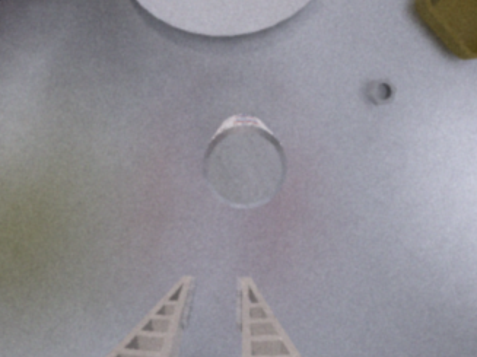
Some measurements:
1. tcp to the can near [244, 163] along the approach axis, how far
Answer in inches.
2.8 inches
2. If the end effector should aim straight at the nut near [388, 95], what in-plane move is needed? Answer in inches.
6.3 inches to the right; 3.2 inches up
3. In this picture, how far from the camera is the nut near [388, 95]? Answer in inches.
13.2 inches
4. Along the approach direction, how far must the gripper still advance to reach the point at [184, 61]? Answer in inches.
8.2 inches
5. How should I move, left or right, to get my gripper in line with the can near [244, 163]?
Right
6. Is the point at [137, 53] less than 20 inches from where the fingers end? Yes or no?
Yes
7. what correction lines the end effector up with the point at [184, 61]? horizontal and vertical
Answer in inches.
1.7 inches to the left; 4.4 inches up
